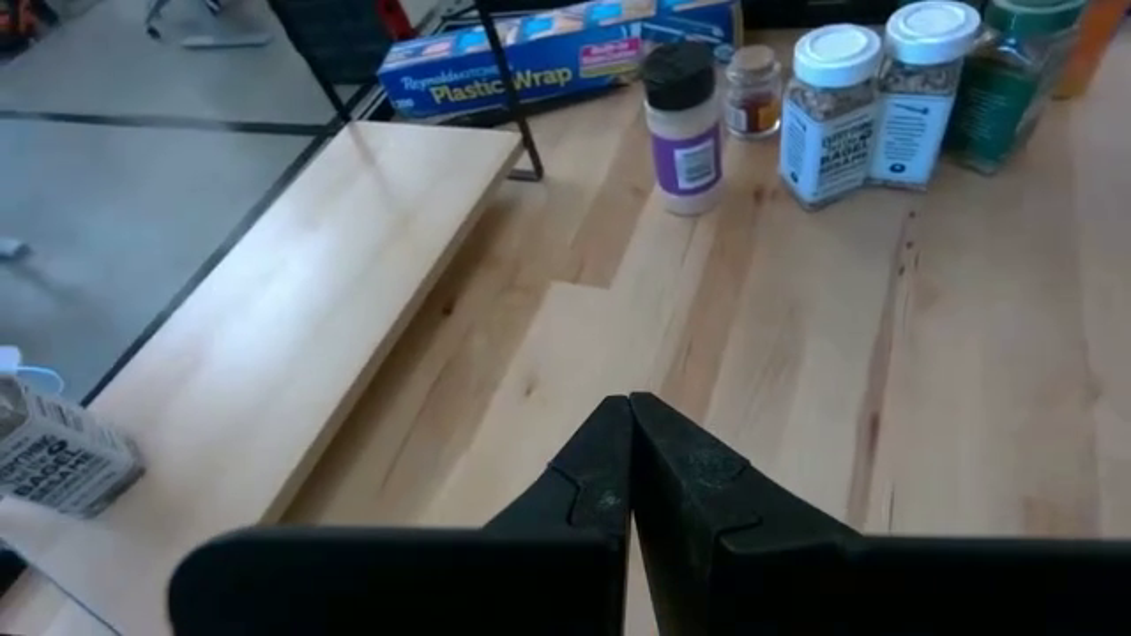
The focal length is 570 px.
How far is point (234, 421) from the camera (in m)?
0.35
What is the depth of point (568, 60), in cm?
52.4
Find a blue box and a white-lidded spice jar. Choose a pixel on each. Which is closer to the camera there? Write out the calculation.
Blue box: at (578, 45), depth ~ 51.2 cm
White-lidded spice jar: at (921, 89), depth ~ 32.4 cm
Depths: 32.4 < 51.2
Closer: white-lidded spice jar
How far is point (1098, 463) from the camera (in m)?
0.26
